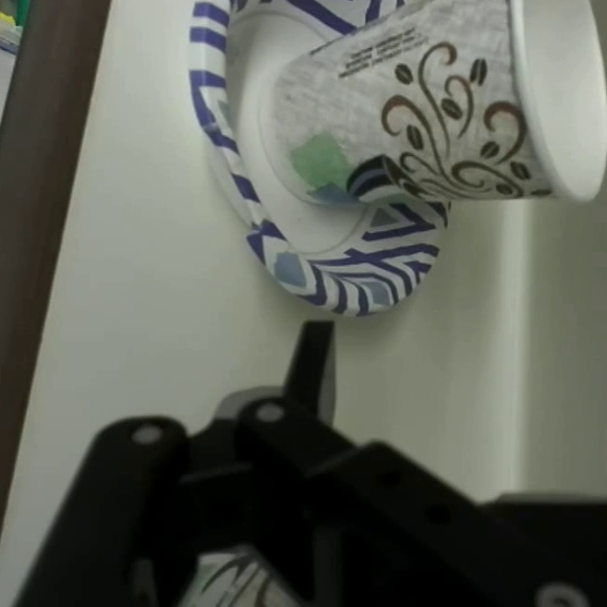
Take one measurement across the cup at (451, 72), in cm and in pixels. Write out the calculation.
Real size ≈ 12.6 cm
Endpoints: (279, 75), (602, 70)
Size in pixels = sqrt((602 - 279)^2 + (75 - 70)^2) = 323 px
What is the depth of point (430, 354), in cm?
36.1
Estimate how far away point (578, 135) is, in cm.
24.6
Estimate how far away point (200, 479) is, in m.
0.109
